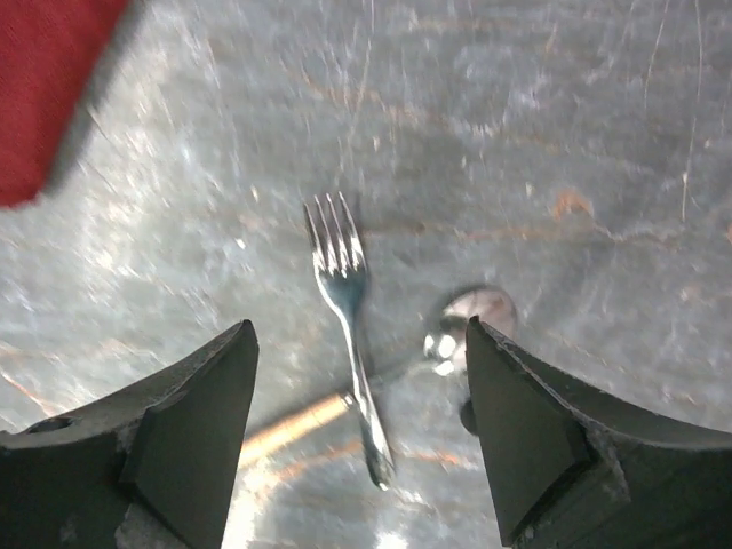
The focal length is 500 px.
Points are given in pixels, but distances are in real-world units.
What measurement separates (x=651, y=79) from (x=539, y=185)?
6.4 centimetres

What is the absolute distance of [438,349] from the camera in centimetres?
24.7

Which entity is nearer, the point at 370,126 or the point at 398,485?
the point at 370,126

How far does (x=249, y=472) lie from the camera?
26.7cm

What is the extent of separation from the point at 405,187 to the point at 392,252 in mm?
31

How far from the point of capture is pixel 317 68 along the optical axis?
204mm

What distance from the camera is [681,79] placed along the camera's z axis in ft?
0.696

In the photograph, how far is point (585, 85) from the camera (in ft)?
0.693

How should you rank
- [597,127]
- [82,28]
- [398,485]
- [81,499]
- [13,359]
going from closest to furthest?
1. [81,499]
2. [82,28]
3. [597,127]
4. [13,359]
5. [398,485]

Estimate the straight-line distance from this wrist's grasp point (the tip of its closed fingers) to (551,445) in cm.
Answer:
7.6

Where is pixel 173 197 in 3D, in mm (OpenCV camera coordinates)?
(-85, -34, 218)

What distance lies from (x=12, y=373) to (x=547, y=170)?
0.900 feet

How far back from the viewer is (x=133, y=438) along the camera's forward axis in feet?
0.231

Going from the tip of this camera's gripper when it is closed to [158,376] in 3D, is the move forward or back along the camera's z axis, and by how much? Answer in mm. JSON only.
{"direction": "back", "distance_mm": 49}

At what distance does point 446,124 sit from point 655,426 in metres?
0.166

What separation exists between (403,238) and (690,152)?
13.6 cm

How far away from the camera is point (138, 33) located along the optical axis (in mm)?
196

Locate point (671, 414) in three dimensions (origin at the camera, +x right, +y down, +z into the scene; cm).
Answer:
(16.8, 7.7, 26.9)

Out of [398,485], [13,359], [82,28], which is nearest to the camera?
[82,28]

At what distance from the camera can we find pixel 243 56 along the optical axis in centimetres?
20.1

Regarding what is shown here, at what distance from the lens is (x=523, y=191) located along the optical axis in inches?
8.84

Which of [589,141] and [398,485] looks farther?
[398,485]

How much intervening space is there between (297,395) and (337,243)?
8.3cm

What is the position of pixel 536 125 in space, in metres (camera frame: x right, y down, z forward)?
(0.075, -0.065, 0.216)

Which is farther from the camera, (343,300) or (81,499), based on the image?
(343,300)

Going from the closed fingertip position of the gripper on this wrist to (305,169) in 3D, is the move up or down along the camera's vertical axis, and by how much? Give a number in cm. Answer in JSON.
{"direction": "up", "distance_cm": 6.3}

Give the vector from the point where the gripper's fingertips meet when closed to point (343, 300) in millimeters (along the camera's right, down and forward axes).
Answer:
(-9, -5, 86)
